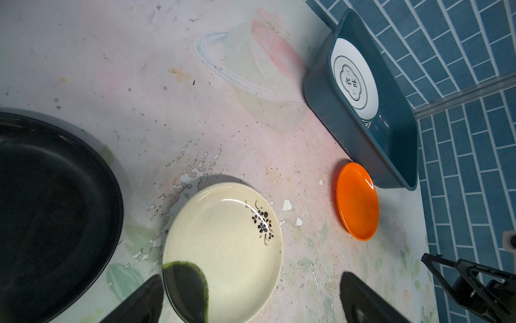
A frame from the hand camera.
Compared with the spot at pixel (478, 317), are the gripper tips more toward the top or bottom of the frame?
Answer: The gripper tips are closer to the top edge than the spot at pixel (478, 317).
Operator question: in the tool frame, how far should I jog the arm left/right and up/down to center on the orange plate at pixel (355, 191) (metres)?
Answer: It's 0.233 metres right and 0.116 metres down.
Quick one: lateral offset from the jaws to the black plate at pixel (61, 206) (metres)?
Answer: My estimate is 0.159 metres left.
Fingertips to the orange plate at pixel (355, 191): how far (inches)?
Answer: 14.9 inches, roughly.
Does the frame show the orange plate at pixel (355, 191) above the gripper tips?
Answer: Yes.
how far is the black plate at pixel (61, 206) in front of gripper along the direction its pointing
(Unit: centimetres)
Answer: About 6.7 centimetres, forward only.
